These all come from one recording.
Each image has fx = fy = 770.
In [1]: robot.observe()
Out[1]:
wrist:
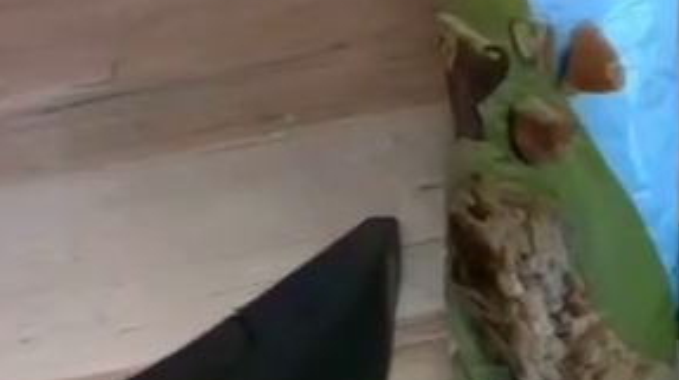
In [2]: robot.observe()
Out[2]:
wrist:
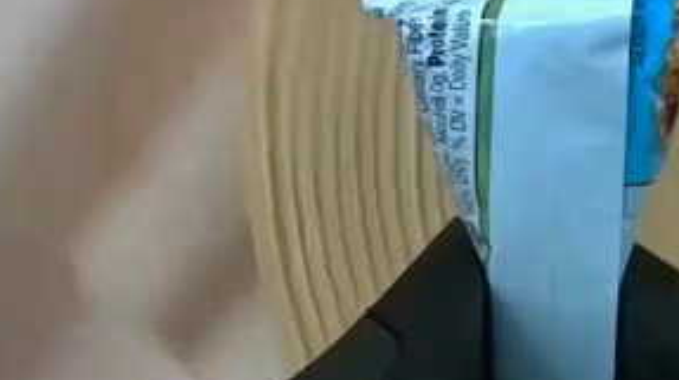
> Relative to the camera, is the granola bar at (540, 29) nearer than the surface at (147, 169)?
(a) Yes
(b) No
a
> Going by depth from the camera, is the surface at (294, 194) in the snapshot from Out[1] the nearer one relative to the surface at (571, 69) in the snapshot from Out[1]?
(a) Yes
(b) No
b
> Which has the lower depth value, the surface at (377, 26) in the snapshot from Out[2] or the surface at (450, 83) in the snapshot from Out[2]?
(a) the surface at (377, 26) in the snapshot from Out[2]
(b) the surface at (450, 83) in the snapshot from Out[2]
b
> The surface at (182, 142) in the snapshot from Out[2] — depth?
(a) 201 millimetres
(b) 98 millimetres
a
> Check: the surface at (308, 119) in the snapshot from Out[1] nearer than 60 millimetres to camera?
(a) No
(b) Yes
a
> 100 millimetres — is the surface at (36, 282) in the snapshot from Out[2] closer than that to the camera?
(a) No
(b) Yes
a
